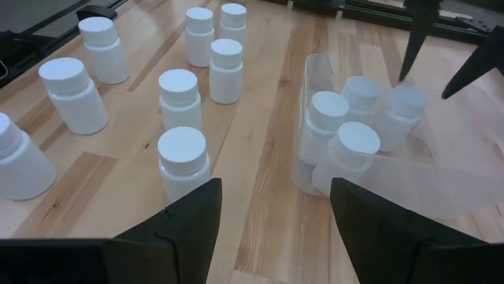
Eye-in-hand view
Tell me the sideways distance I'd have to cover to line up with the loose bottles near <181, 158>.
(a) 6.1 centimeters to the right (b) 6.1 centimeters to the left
(b)

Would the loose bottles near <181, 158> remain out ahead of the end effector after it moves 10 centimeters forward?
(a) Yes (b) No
(b)

